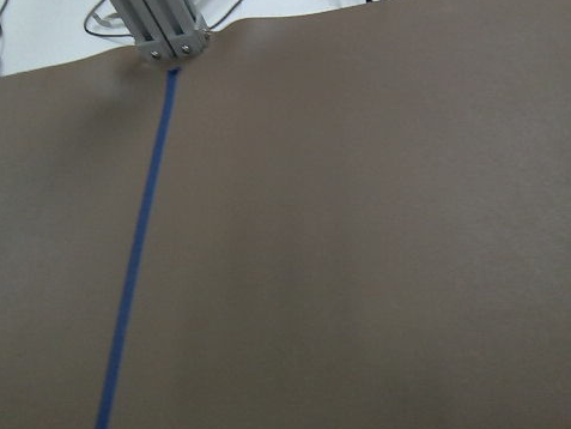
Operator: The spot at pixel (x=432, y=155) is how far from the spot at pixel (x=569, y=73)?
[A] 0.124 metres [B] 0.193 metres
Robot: [A]
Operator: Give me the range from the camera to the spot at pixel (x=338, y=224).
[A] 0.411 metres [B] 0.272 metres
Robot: [A]
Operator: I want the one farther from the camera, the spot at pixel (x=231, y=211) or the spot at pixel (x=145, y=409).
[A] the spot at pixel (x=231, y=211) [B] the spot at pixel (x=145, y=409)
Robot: [A]
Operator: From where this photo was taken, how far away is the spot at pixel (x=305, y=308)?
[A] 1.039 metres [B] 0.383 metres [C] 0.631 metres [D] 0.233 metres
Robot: [B]
